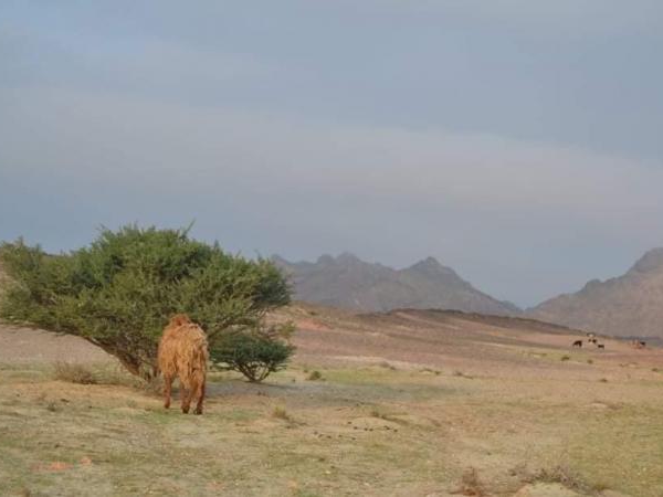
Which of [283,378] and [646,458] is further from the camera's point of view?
[283,378]

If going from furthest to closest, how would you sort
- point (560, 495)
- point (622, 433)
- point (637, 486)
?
point (622, 433), point (637, 486), point (560, 495)

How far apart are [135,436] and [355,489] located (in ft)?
13.0

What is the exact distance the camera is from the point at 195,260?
2134 centimetres

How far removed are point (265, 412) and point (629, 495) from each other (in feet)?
25.4

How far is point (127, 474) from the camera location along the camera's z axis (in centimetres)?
1186

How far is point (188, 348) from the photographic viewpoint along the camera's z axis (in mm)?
17764

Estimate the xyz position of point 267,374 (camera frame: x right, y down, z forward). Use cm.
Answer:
(-168, 334, 2670)

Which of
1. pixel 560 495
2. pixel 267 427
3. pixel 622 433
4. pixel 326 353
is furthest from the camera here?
pixel 326 353

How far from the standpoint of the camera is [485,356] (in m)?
57.1

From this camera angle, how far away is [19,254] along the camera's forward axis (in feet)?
70.5

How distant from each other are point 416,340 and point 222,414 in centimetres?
4964

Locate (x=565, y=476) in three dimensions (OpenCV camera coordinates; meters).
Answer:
(2.96, 2.89, 12.77)

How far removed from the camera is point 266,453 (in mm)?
14388

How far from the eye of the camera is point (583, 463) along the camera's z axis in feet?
53.0

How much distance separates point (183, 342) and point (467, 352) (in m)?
42.4

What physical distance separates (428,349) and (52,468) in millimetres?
47753

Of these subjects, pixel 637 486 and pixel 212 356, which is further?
pixel 212 356

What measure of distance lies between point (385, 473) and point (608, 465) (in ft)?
14.7

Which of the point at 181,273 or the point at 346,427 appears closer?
the point at 346,427

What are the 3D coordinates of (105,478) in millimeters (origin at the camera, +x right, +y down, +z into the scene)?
(-2573, 2624, 11522)

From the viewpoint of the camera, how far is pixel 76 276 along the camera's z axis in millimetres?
21092

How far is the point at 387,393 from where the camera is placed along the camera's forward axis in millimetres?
26883
